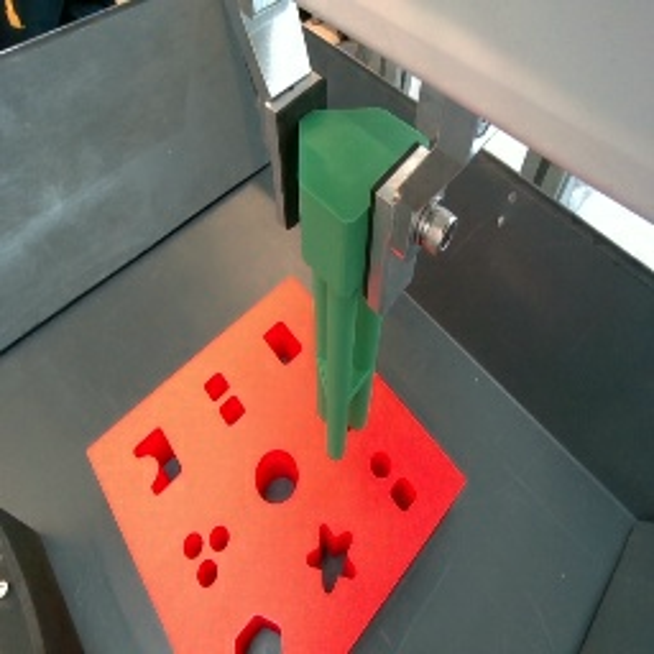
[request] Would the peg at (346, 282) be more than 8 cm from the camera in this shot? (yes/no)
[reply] Yes.
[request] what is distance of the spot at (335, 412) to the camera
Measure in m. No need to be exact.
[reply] 0.18 m.
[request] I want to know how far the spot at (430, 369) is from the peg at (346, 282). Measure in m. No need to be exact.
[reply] 0.33 m.
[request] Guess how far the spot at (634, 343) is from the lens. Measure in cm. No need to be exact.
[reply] 31 cm.
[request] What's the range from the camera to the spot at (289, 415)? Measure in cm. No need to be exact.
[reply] 36 cm.
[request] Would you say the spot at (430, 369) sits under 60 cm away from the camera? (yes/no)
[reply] Yes.
